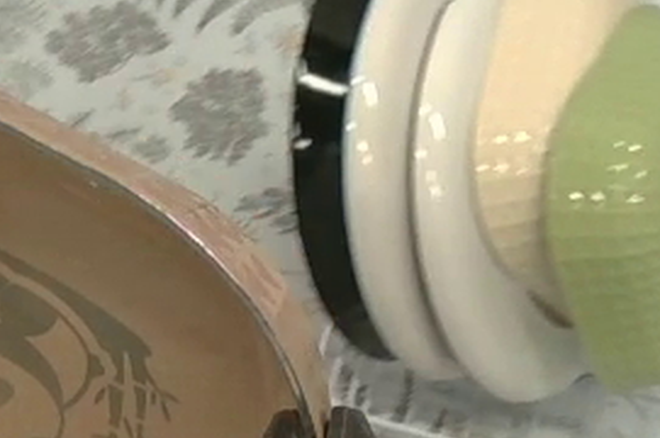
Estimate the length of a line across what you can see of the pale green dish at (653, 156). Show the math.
True size ≈ 14.7 cm
Edges: (656, 8), (656, 383)
Size in pixels = 383 - 8 = 375 px
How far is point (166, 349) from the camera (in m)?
0.178
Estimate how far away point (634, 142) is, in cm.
33.7
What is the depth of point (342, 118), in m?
0.351
